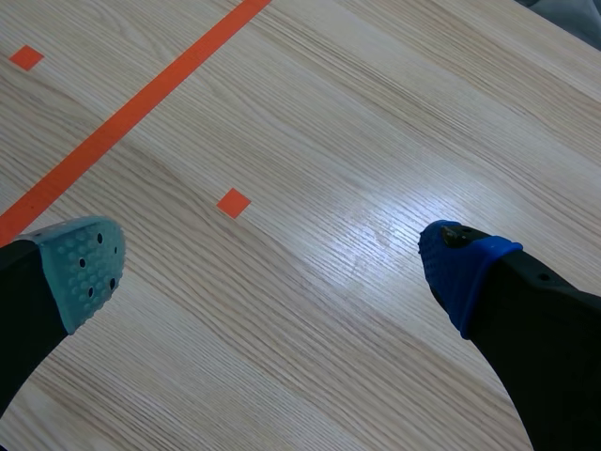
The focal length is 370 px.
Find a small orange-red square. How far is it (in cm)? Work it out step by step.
Pixel: (235, 202)
Endpoints: (224, 212), (242, 195)
Size in the image = sqrt((242 - 224)^2 + (212 - 195)^2) = 25 px
Physical size ≈ 2.0 cm
Depth = focal length * physical size / size in the image = 370 * 2.0 / 25 = 29.6 cm
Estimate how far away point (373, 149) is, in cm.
33.6
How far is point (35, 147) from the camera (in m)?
0.283
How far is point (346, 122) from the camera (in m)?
0.340
